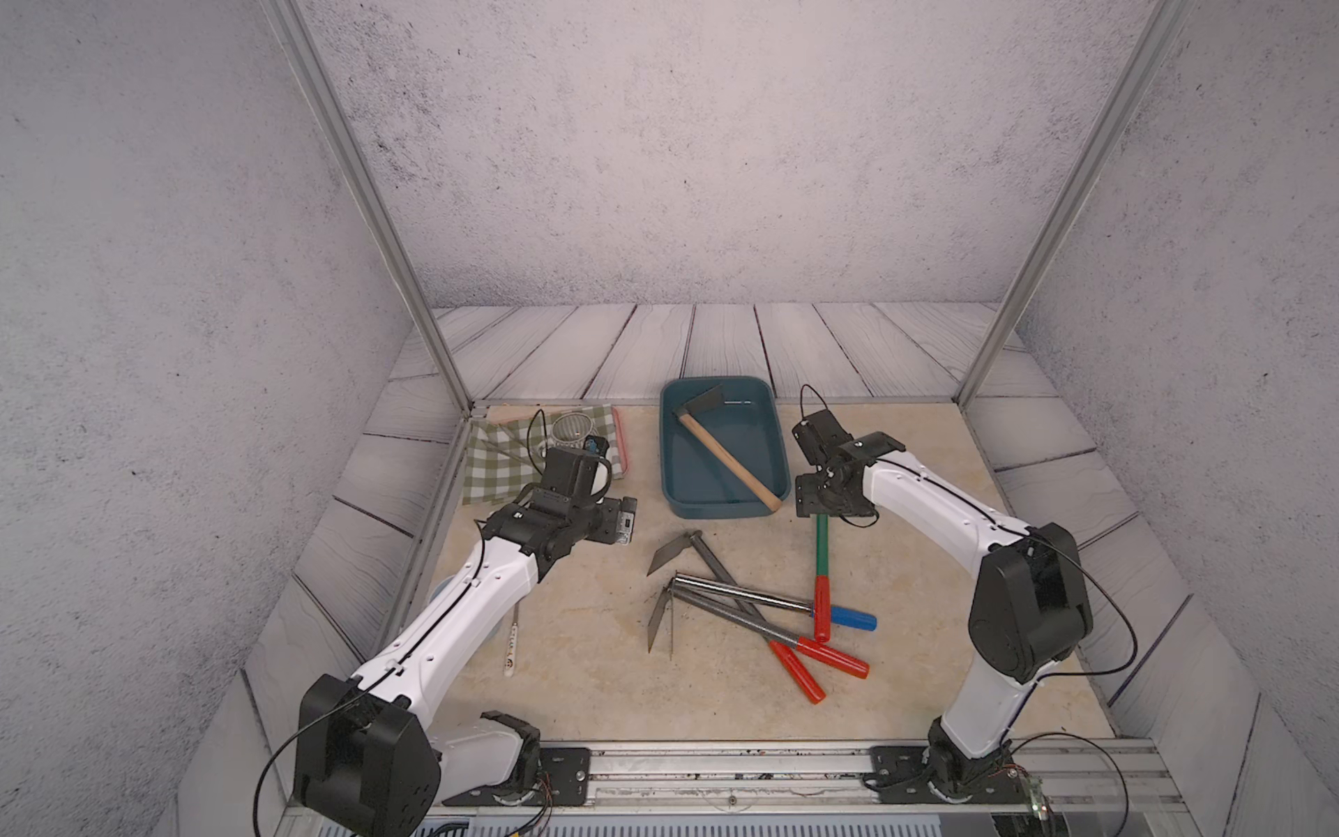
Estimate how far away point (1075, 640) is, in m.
0.50
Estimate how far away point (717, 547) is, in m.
0.99
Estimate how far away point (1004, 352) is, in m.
1.12
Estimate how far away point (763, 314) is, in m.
1.10
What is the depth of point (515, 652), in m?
0.86
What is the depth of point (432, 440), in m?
1.14
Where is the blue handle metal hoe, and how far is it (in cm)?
(852, 618), 86.7 cm
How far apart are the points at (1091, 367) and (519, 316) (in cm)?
106.1
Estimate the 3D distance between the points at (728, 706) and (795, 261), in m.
0.79
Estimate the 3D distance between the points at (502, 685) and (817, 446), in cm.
61.7
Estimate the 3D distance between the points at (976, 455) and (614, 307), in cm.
84.0
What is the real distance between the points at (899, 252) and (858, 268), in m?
0.08
